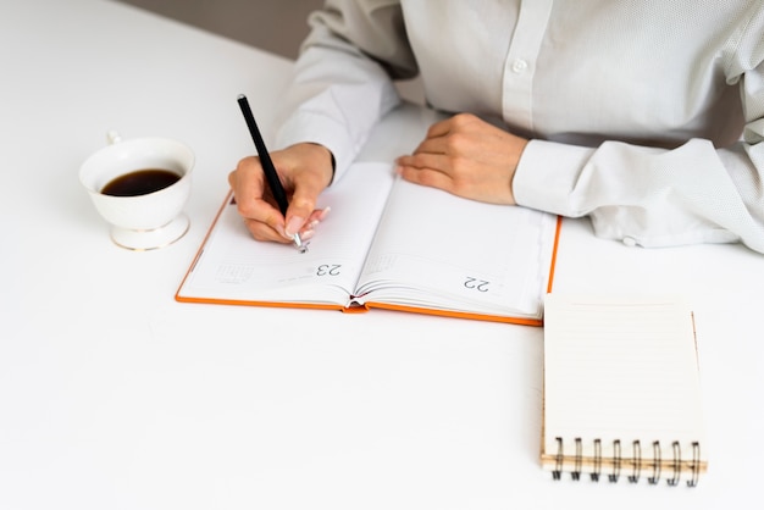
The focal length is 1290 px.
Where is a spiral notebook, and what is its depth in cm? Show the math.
Position in the image: (621, 389)
Edge pixels: (602, 299), (643, 480)
Apparent size = √((643 - 602)² + (480 - 299)²) = 186 px
Physical size ≈ 13.1 cm
Depth = focal length · physical size / apparent size = 1290 · 13.1 / 186 = 90.9 cm
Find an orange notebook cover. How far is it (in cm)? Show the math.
Position in the image: (388, 255)
Edge pixels: (194, 259), (557, 248)
Apparent size = √((557 - 194)² + (259 - 248)²) = 363 px
Physical size ≈ 29.3 cm
Depth = focal length · physical size / apparent size = 1290 · 29.3 / 363 = 104.1 cm
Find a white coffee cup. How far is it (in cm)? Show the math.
Position in the image: (145, 206)
Edge pixels: (114, 132), (162, 245)
Apparent size = √((162 - 114)² + (245 - 132)²) = 123 px
Physical size ≈ 10.5 cm
Depth = focal length · physical size / apparent size = 1290 · 10.5 / 123 = 110.1 cm
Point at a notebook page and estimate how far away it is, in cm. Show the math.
Position in the image: (283, 261)
Edge pixels: (181, 295), (383, 205)
Apparent size = √((383 - 181)² + (295 - 205)²) = 221 px
Physical size ≈ 18.2 cm
Depth = focal length · physical size / apparent size = 1290 · 18.2 / 221 = 106.2 cm
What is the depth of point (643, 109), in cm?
108.2
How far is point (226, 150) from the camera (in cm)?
119.1
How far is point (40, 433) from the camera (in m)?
0.944
